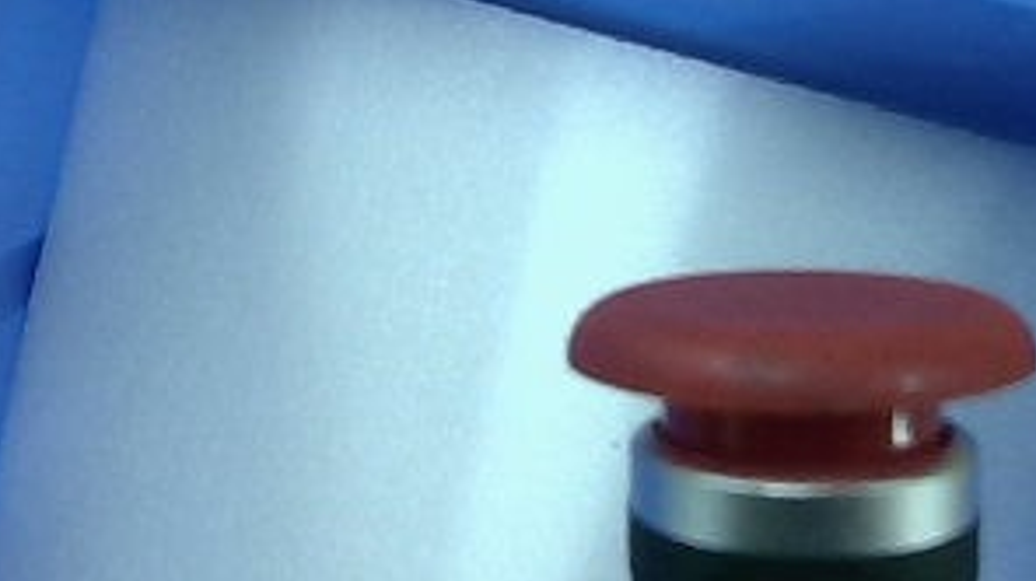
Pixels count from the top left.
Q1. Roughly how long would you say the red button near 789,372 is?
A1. 3.8 cm.

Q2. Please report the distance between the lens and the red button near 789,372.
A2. 13.7 cm.

